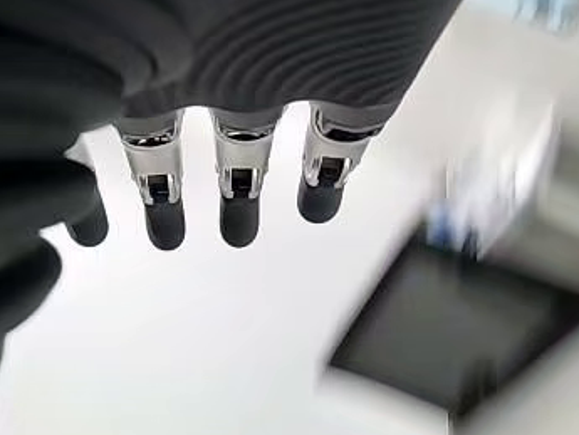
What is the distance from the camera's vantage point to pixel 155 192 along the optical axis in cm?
16.5

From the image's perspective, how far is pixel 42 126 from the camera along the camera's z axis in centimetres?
5.9

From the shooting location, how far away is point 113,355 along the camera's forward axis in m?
0.929

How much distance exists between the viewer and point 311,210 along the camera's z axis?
180mm

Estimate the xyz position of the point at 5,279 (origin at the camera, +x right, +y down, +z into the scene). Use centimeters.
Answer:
(-3.7, 0.8, 6.4)

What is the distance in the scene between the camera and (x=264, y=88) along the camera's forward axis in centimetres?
9.5

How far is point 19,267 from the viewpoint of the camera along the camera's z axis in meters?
0.065

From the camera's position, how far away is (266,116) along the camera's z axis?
11.8 centimetres

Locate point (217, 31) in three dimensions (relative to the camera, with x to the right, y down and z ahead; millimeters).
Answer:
(-10, -26, 74)

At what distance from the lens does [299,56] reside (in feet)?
0.284

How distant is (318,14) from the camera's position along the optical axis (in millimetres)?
77

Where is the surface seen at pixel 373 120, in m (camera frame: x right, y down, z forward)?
(0.018, -0.021, 0.122)

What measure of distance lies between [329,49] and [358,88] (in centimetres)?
1.8
